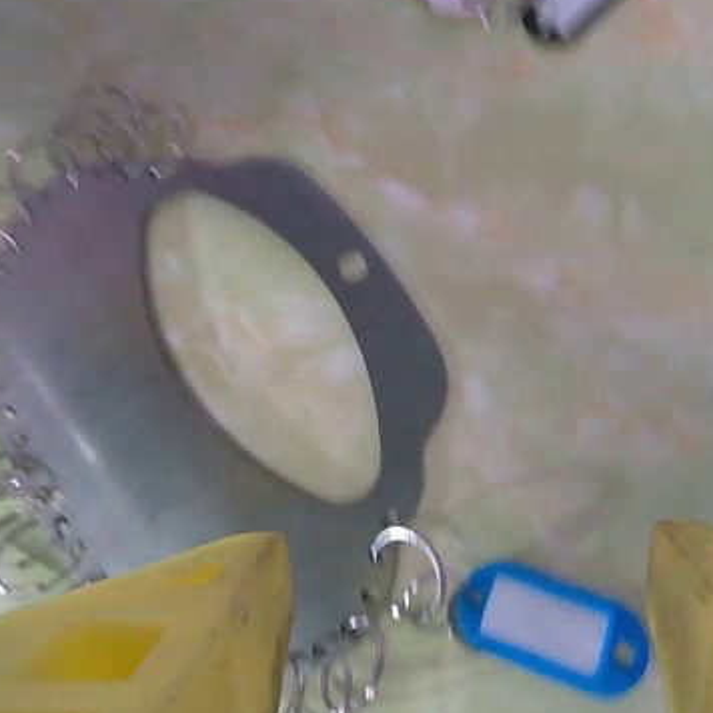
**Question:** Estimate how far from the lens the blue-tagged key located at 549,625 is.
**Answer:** 19.5 centimetres.

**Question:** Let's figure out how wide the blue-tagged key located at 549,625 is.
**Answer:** 2.2 centimetres.

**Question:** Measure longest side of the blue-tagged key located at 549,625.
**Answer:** 5.0 centimetres.

